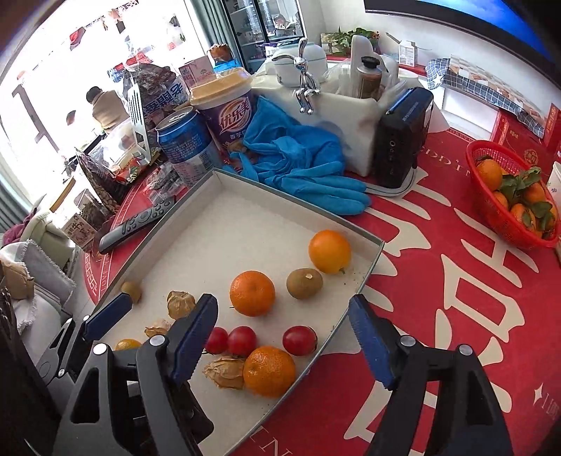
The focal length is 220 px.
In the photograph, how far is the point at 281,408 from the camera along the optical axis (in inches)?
5.10

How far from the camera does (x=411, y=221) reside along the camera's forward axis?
0.194 metres

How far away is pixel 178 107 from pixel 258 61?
2184 mm

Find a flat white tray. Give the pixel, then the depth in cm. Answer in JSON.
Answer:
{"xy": [224, 232], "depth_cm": 22.9}

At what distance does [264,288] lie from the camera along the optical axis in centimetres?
15.7

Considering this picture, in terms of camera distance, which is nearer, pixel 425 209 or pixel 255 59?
pixel 425 209

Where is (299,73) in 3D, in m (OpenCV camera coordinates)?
(0.017, -0.167, 0.170)

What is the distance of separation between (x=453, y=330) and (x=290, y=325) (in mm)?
143

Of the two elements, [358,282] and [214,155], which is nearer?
[358,282]

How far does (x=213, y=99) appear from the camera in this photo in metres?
0.197

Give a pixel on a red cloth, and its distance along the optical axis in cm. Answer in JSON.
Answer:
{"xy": [438, 316], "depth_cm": 13.9}

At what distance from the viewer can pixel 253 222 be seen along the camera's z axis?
227 millimetres

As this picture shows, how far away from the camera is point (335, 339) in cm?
15.3

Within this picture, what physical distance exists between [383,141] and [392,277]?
0.419ft

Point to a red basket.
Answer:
(508,196)

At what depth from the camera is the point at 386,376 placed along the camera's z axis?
0.061 meters

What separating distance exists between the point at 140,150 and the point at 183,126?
0.673ft

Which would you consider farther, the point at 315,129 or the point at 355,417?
the point at 315,129

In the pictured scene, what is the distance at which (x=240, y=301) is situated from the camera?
0.502 ft

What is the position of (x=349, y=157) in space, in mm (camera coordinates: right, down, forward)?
(75, -92, 221)
